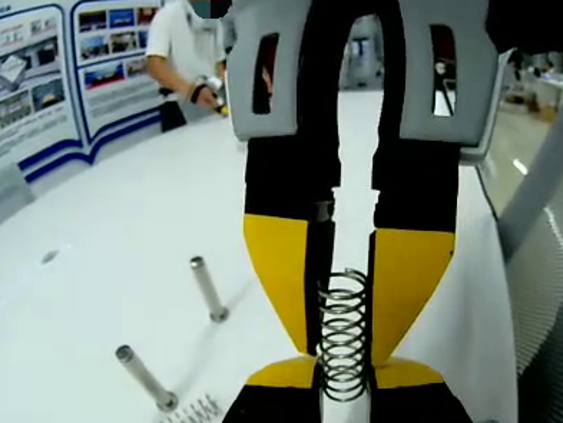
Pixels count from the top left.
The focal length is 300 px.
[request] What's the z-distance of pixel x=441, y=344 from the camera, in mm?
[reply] 174mm
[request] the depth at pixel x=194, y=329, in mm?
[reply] 234mm
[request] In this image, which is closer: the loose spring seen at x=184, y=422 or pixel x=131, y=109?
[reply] the loose spring seen at x=184, y=422
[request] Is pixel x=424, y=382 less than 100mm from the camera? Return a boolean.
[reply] true
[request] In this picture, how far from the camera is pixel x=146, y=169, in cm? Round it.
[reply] 73cm
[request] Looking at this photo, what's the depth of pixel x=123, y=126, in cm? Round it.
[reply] 219cm
